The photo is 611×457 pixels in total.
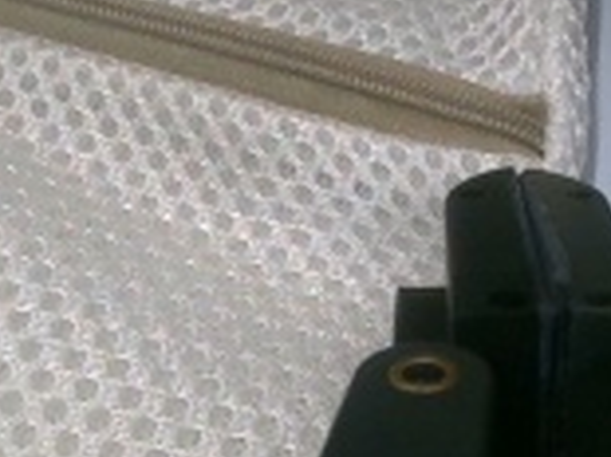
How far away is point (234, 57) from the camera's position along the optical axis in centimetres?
13.7

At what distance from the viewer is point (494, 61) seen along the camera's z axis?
0.129 meters

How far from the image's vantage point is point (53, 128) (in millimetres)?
132

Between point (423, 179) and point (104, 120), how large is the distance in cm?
4.7

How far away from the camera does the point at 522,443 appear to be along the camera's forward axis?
0.250 feet

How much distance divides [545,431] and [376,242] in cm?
4.1

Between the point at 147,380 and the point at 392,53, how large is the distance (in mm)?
60

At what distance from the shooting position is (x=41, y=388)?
11.4 centimetres

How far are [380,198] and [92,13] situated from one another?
6.0 cm

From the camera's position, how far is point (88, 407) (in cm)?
11.2

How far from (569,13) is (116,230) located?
0.074m

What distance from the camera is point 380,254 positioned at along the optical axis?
0.109 meters

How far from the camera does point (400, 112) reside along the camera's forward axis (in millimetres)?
128

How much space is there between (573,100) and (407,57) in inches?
1.05

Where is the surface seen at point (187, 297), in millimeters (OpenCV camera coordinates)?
(-15, 9, 119)

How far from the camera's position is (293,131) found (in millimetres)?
125

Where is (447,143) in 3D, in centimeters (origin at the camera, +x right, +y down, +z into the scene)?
(2.1, -1.2, 12.3)

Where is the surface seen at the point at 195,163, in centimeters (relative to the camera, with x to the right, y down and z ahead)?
(-1.5, -0.9, 12.6)
